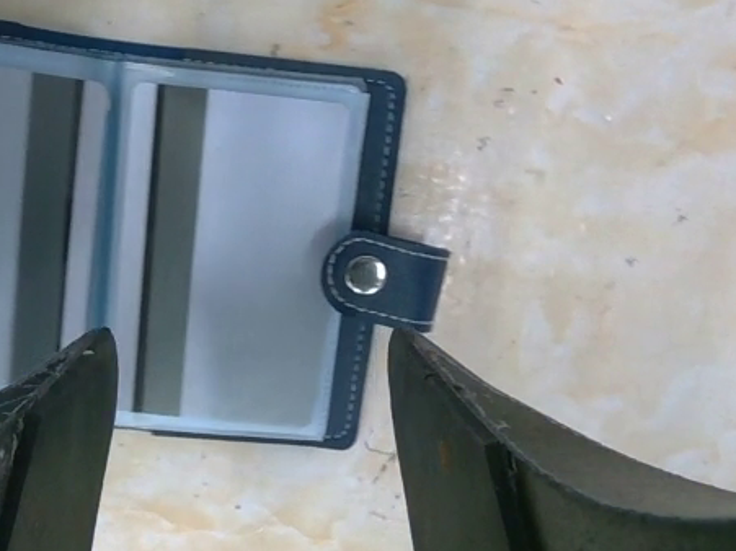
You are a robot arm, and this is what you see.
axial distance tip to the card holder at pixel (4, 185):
3 centimetres
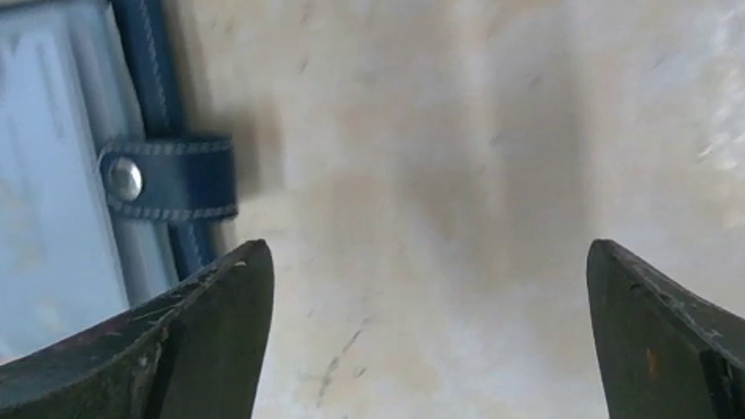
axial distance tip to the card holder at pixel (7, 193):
3 centimetres
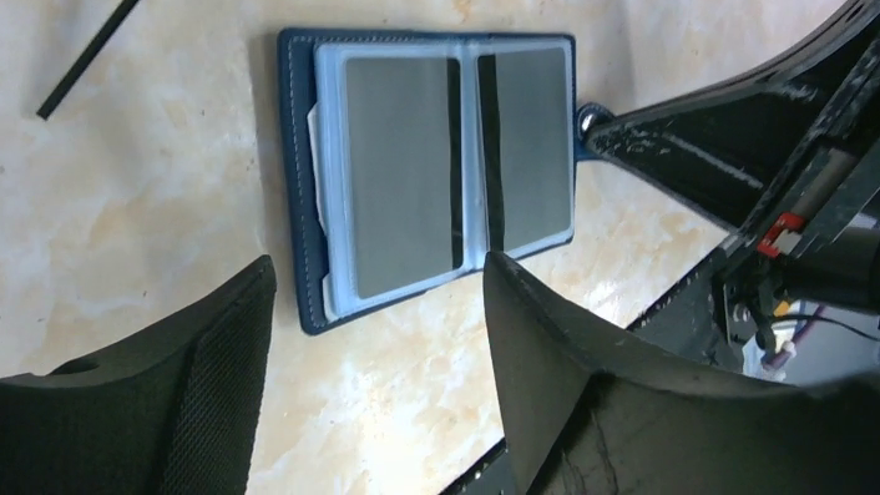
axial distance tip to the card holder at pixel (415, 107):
7 centimetres
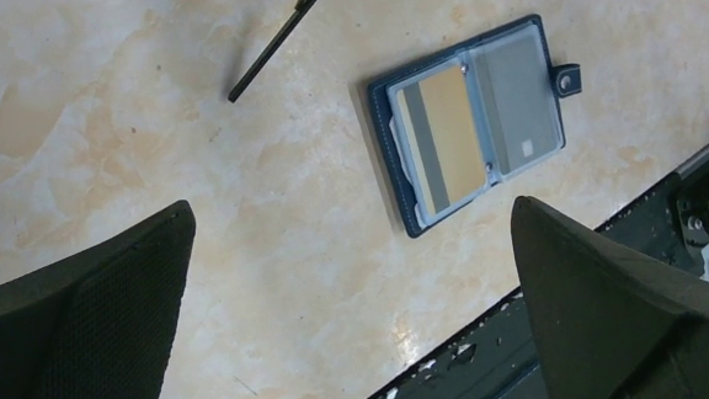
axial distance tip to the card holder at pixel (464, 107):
16 centimetres
